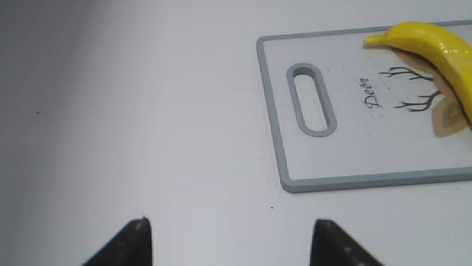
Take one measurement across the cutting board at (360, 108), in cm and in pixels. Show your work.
Real size ≈ 19.8 cm
Edges: (269, 116), (455, 101)
Apparent size = sqrt((455 - 269)^2 + (116 - 101)^2) = 187 px
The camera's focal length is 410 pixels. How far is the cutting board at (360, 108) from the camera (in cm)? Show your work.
Distance = focal length * real size / apparent size = 410 * 19.8 / 187 = 43.4 cm
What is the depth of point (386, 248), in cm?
35.2
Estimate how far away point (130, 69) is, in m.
0.511
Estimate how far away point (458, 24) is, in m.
0.532
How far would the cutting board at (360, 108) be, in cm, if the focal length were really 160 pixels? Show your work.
Distance = focal length * real size / apparent size = 160 * 19.8 / 187 = 16.9 cm
